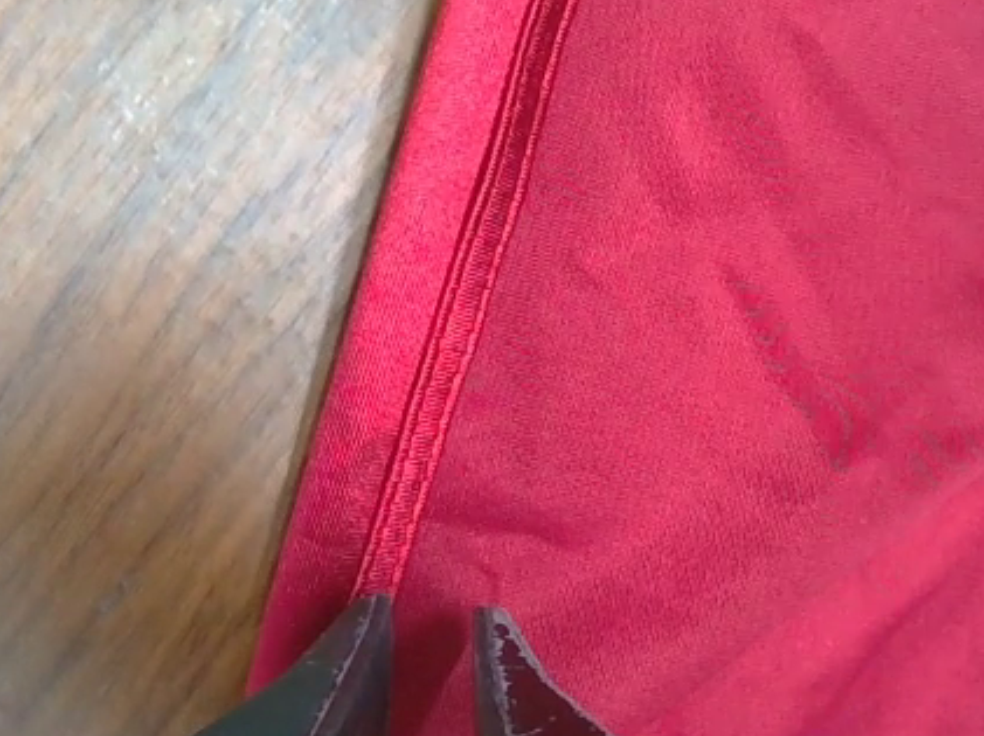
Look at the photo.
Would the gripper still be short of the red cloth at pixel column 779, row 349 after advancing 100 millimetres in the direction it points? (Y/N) N
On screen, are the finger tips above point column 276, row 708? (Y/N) Y
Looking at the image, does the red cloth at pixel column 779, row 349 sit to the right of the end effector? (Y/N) Y
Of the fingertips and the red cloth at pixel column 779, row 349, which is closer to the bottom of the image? the fingertips
